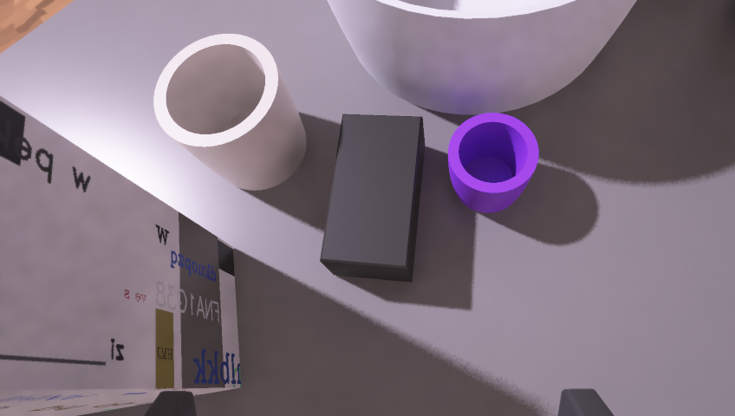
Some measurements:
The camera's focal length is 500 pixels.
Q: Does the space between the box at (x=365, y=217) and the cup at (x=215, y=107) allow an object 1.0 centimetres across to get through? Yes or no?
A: yes
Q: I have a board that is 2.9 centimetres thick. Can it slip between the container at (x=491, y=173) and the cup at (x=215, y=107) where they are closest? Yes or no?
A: yes
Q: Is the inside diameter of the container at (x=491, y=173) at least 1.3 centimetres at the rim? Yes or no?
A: yes
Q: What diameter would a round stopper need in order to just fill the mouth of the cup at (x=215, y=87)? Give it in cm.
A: 3.9 centimetres
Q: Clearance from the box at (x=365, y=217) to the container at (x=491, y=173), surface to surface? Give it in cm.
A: 1.1 centimetres
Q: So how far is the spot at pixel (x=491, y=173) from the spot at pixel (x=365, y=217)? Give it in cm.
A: 5.9 centimetres
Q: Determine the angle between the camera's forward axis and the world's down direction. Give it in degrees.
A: 21°
